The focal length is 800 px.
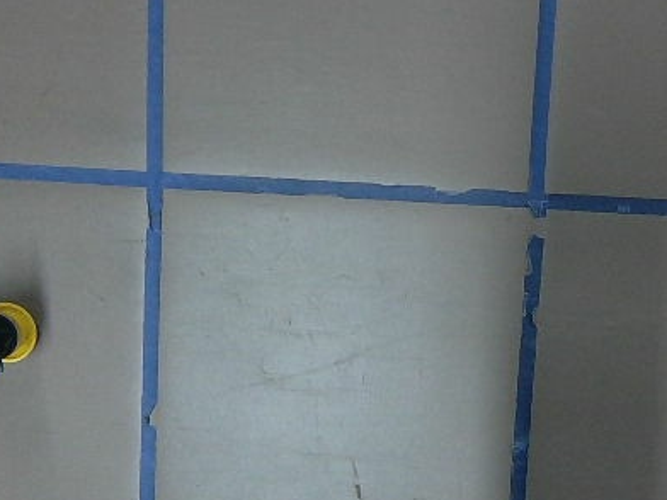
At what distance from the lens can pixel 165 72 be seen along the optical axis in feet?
1.613

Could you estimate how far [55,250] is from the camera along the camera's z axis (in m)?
0.517

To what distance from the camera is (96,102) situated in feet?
1.641

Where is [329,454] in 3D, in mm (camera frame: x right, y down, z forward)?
(-2, 131, 510)

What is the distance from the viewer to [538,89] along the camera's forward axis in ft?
1.510

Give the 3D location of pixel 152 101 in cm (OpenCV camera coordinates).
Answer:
(-10.8, -9.0, 49.5)

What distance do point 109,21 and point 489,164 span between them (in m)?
0.241

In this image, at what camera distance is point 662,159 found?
455 millimetres

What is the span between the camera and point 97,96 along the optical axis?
1.638 ft

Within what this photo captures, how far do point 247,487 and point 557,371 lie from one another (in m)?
0.212

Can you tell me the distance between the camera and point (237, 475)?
52.1 centimetres

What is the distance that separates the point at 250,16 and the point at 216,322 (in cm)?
18.8

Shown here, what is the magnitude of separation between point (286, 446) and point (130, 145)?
0.211m

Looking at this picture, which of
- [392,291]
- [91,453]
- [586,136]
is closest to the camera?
[586,136]

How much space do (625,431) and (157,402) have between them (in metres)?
0.297

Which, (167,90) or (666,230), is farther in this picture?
(167,90)

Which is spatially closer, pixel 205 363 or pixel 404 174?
pixel 404 174

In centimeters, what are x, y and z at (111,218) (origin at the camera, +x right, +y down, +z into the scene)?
(-13.6, -1.9, 50.9)

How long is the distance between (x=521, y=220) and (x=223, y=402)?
0.220m

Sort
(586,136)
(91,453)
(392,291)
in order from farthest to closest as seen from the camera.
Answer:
(91,453), (392,291), (586,136)

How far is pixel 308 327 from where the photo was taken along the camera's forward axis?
50.1 centimetres

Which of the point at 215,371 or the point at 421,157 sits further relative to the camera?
the point at 215,371

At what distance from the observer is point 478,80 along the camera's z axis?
1.524ft
